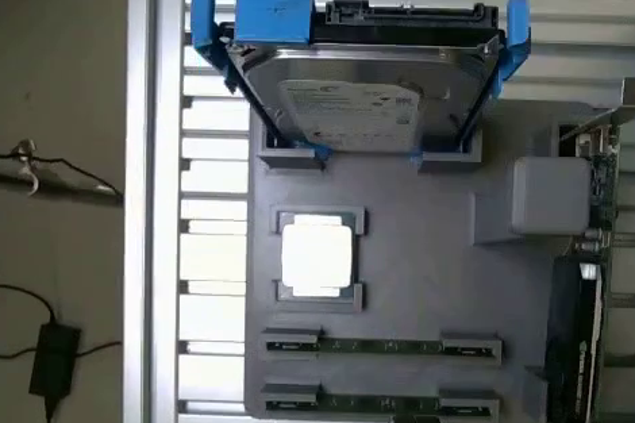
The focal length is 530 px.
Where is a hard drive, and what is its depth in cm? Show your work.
Position in the image: (351, 76)
Opposite edges: (215, 67), (504, 79)
Size in the image = sqrt((504 - 215)^2 + (79 - 67)^2) = 289 px
Real size: about 11.1 cm
Depth = focal length * real size / size in the image = 530 * 11.1 / 289 = 20.4 cm
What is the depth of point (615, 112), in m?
0.224
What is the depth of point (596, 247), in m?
0.265
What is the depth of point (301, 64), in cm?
19.5
